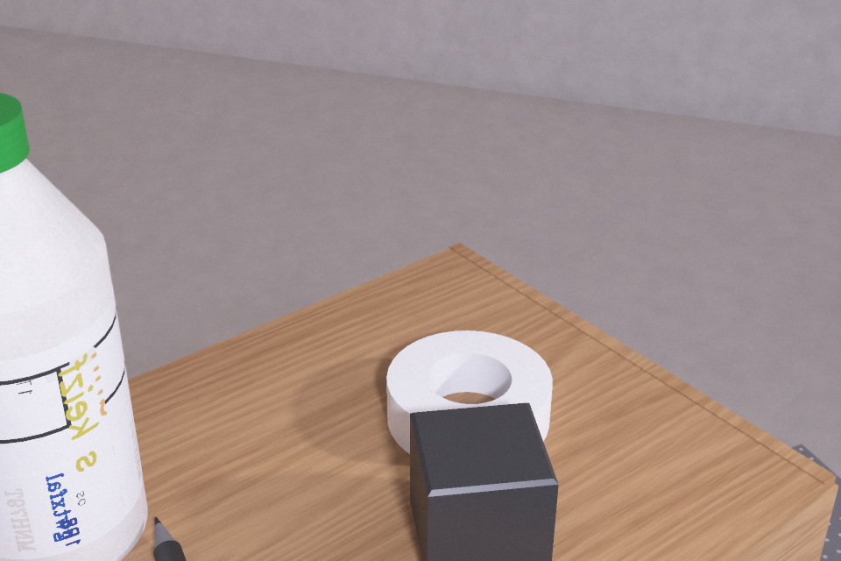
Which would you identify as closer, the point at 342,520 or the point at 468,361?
the point at 342,520

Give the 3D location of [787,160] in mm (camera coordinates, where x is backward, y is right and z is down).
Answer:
(-3330, 1035, -337)

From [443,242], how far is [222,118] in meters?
0.976

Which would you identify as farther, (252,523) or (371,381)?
(371,381)

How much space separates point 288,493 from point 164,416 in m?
0.067

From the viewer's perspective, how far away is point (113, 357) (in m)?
0.362

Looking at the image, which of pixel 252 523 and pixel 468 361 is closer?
pixel 252 523

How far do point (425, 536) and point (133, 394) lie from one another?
151mm

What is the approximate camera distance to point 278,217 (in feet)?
9.971

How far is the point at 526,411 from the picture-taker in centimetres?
39.3

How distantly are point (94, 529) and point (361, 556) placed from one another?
0.285ft

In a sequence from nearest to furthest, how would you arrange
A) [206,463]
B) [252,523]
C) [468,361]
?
[252,523] → [206,463] → [468,361]

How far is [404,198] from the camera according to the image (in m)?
3.131

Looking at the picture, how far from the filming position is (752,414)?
2369 millimetres

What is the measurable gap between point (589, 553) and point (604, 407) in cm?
8.0

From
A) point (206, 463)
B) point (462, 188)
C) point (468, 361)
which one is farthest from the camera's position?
point (462, 188)

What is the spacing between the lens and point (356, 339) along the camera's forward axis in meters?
0.499

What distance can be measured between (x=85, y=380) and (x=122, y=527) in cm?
6.3

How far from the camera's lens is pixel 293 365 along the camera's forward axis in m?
0.484

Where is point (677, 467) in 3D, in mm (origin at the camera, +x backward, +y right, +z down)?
(-431, 94, 68)

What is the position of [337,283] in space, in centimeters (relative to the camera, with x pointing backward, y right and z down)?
(-277.4, -19.4, 0.7)

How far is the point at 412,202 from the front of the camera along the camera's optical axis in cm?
311.4

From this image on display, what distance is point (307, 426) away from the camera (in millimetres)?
450
